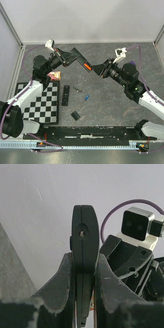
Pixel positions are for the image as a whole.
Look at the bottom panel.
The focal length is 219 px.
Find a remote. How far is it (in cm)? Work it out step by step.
Location: (84, 239)
Endpoints: (73, 266), (95, 266)
Span in pixels = 95 - 73 = 22 px
True span ≈ 1.2 cm
Depth = focal length * true span / span in pixels = 219 * 1.2 / 22 = 11.9 cm
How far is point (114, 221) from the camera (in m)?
0.81
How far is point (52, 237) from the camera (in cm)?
82.4
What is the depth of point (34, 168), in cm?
77.0
